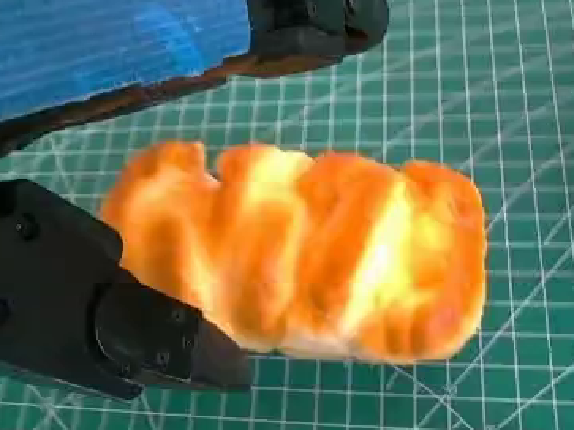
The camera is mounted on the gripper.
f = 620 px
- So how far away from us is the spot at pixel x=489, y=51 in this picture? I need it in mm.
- roughly 226 mm
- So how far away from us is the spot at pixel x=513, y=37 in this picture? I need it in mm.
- roughly 227 mm
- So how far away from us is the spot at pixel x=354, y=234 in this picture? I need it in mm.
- roughly 152 mm
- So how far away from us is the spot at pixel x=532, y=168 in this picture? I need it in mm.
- roughly 204 mm
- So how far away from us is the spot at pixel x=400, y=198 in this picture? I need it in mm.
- roughly 157 mm
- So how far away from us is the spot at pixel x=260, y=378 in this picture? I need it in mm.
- roughly 187 mm
